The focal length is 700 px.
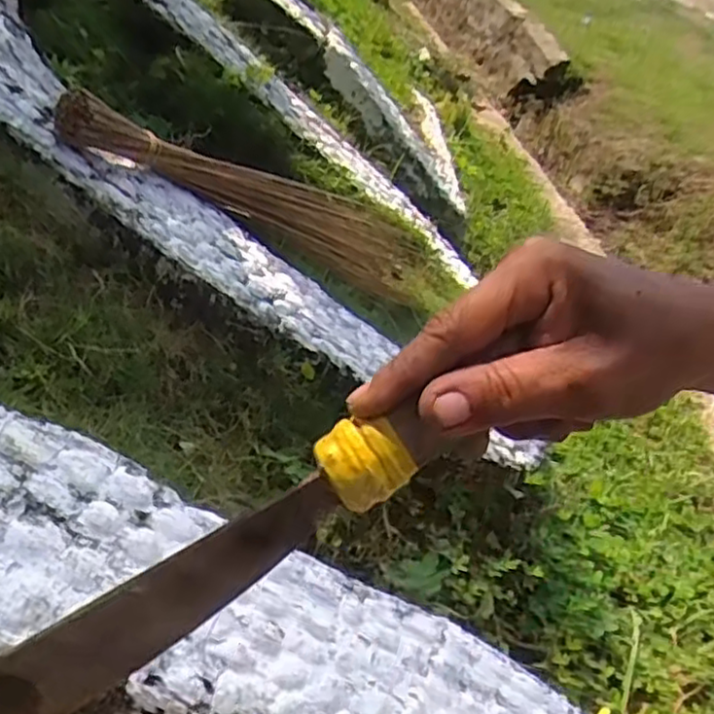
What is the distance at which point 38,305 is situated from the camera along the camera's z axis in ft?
2.155

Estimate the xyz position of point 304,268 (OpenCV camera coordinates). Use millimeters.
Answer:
(-73, -124, 990)

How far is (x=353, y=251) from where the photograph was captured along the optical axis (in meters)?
1.091

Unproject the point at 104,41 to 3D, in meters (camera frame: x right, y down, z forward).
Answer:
(-0.364, -0.456, 1.017)

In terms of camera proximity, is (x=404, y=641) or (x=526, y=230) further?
(x=526, y=230)

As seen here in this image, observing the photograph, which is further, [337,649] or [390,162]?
[390,162]

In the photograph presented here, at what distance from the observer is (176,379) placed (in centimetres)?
74.9

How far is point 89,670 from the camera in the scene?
0.294 meters

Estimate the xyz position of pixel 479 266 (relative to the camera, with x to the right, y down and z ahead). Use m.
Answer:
(0.374, -0.279, 2.158)

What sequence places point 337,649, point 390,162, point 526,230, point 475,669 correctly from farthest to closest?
1. point 526,230
2. point 390,162
3. point 475,669
4. point 337,649

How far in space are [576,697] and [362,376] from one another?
2.007 ft

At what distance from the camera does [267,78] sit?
4.176 ft

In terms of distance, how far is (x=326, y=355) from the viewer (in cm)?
84.7

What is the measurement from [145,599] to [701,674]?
4.081 ft

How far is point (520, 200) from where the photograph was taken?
251.9 cm

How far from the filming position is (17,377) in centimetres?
60.5

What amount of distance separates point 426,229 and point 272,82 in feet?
1.355

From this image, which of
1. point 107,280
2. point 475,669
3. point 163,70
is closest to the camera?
point 475,669

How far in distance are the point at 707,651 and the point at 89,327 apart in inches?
47.03

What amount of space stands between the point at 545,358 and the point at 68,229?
0.605 m

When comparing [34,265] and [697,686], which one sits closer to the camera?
[34,265]

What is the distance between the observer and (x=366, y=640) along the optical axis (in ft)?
1.916

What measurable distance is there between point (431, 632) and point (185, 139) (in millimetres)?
638
